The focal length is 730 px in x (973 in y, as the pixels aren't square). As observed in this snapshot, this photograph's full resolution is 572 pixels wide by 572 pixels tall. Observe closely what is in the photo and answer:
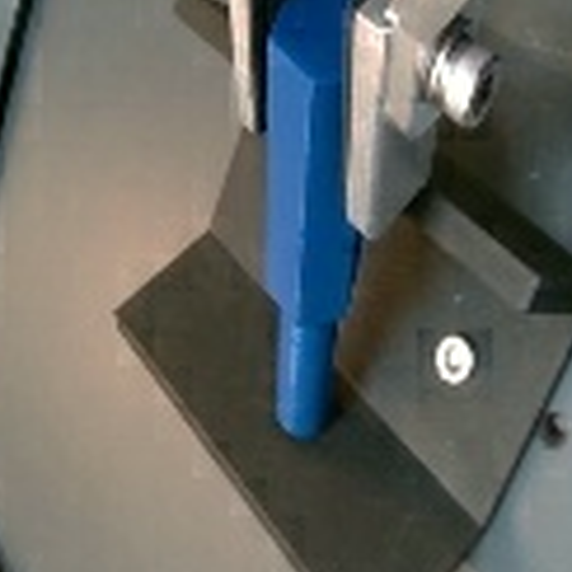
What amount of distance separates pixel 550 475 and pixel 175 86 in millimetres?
171

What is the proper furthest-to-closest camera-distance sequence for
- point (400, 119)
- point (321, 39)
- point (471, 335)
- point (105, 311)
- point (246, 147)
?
point (105, 311)
point (246, 147)
point (471, 335)
point (321, 39)
point (400, 119)

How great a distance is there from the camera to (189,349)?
0.23 metres

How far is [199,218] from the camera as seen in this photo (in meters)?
0.27

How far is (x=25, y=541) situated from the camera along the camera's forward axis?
340 mm

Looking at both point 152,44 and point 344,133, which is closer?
point 344,133

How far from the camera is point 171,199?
28.0cm

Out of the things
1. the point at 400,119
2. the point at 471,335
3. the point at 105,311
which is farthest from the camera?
the point at 105,311

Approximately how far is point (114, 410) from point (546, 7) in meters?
0.20

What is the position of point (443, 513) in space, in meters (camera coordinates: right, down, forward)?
(0.042, 0.046, 0.196)

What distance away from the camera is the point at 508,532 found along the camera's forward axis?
19.6 cm

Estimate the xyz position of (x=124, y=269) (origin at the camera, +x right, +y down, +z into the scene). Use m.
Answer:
(-0.066, -0.005, 0.297)

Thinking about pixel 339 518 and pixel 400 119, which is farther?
pixel 339 518

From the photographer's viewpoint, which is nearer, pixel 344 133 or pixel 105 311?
pixel 344 133

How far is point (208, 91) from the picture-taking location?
10.56 inches

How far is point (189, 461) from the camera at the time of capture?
273mm

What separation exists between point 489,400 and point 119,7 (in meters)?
0.20

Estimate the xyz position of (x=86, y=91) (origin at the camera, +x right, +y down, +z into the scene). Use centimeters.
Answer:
(-8.5, -6.3, 31.4)

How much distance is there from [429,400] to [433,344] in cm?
1.2

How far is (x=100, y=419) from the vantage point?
30.6 centimetres

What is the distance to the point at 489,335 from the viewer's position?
0.629 feet

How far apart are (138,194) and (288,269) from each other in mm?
142

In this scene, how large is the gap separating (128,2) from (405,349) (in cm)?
16.5
